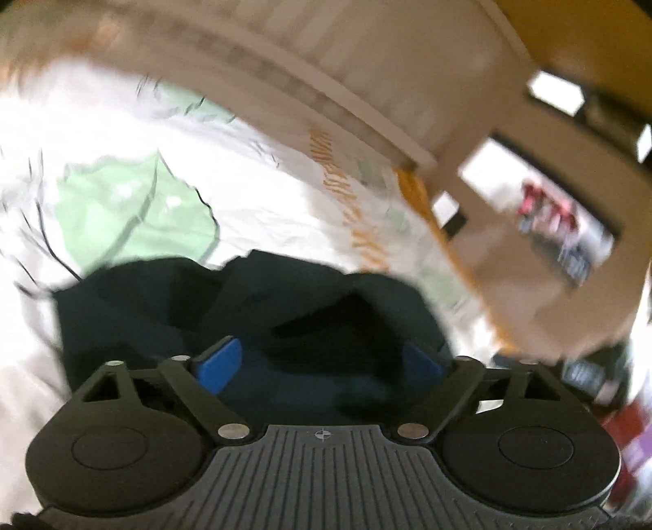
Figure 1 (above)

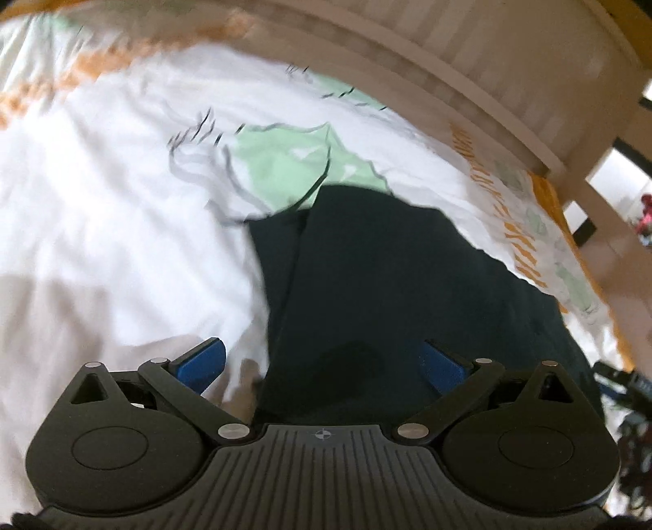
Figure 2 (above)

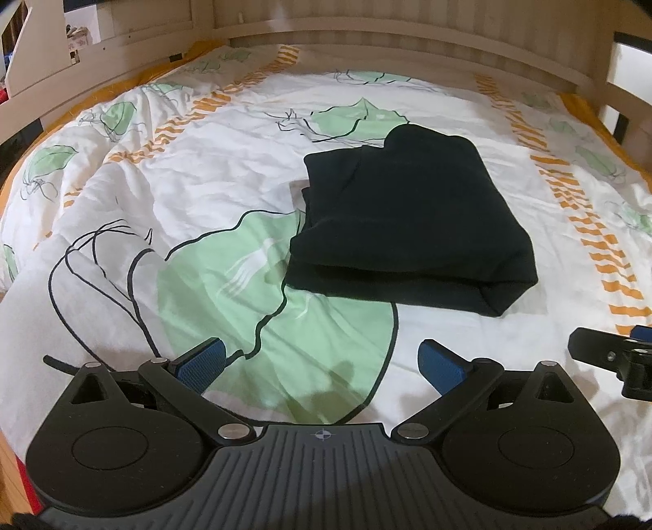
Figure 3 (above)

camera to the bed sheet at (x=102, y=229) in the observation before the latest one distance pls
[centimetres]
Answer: The z-distance from the camera to the bed sheet at (x=102, y=229) in the observation before the latest one is 15.7 cm.
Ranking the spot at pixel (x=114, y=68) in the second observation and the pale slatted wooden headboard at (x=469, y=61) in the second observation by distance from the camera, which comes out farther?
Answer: Comparing the spot at pixel (x=114, y=68) in the second observation with the pale slatted wooden headboard at (x=469, y=61) in the second observation, the object at greater depth is the pale slatted wooden headboard at (x=469, y=61) in the second observation.
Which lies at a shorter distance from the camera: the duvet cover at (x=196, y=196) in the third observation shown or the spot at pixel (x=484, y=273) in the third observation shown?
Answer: Comparing the duvet cover at (x=196, y=196) in the third observation shown with the spot at pixel (x=484, y=273) in the third observation shown, the nearer to the camera is the spot at pixel (x=484, y=273) in the third observation shown.
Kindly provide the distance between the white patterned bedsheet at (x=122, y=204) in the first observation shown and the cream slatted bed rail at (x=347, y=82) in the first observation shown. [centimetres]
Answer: The white patterned bedsheet at (x=122, y=204) in the first observation shown and the cream slatted bed rail at (x=347, y=82) in the first observation shown are 94.0 cm apart.
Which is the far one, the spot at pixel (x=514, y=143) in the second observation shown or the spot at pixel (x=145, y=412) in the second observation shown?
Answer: Between the spot at pixel (x=514, y=143) in the second observation shown and the spot at pixel (x=145, y=412) in the second observation shown, the one lying at greater depth is the spot at pixel (x=514, y=143) in the second observation shown.
